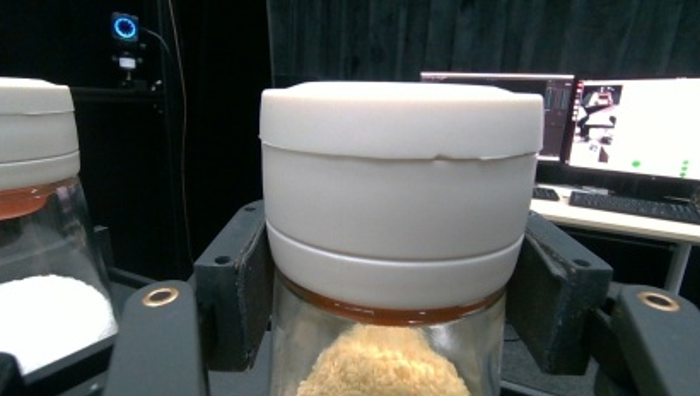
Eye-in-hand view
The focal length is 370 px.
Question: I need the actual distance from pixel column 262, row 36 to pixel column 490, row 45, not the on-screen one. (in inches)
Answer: 54.0 in

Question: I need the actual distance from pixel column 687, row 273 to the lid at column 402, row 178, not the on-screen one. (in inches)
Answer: 71.2 in

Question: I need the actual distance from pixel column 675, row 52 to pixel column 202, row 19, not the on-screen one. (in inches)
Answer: 78.0 in

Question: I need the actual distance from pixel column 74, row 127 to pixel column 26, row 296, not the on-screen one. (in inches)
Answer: 2.4 in

